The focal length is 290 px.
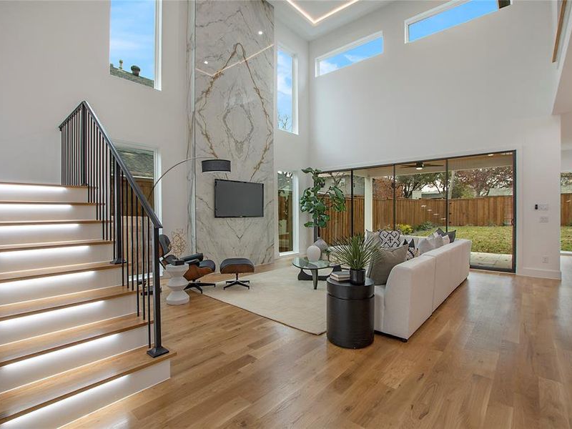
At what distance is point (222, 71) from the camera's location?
624 cm

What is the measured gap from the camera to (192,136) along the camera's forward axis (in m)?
5.77

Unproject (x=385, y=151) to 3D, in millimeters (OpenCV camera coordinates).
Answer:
(2494, -1596, 7397)

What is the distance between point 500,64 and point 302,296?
19.8 ft

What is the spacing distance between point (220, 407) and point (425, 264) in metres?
2.35

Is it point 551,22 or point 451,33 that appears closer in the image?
point 551,22

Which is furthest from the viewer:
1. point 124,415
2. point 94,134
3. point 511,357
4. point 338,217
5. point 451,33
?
point 338,217

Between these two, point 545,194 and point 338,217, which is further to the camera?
point 338,217

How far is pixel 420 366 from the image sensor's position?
7.88 feet

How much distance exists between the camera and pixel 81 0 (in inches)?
177

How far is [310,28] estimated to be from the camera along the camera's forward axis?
830 centimetres

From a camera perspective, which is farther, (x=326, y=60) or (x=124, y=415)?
(x=326, y=60)

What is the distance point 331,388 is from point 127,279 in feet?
6.23

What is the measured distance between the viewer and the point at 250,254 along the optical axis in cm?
685

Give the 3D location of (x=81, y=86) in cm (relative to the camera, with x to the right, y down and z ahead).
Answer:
(-315, -197, 449)

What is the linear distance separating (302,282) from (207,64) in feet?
15.5

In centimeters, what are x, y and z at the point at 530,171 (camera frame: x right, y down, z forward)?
(464, -81, 559)

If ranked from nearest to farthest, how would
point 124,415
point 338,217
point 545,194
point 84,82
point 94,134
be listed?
1. point 124,415
2. point 94,134
3. point 84,82
4. point 545,194
5. point 338,217

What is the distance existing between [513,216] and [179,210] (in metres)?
6.62

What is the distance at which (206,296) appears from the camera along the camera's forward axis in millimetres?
4393

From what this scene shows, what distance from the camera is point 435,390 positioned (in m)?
2.09

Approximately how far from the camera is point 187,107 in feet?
19.4

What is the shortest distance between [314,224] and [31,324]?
6.56m
